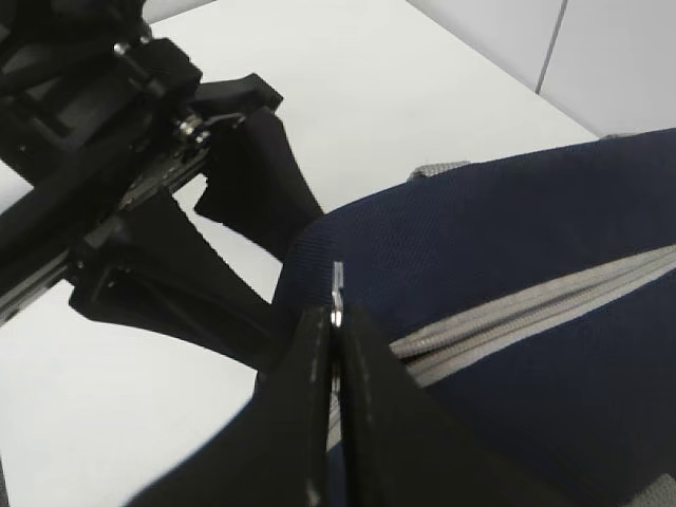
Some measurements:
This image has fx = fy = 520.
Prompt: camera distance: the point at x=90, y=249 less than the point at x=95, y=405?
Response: Yes.

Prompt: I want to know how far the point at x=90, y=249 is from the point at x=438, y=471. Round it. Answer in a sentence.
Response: I'd say 14cm.

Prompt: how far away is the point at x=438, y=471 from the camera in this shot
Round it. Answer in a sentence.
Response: It's about 6cm away.

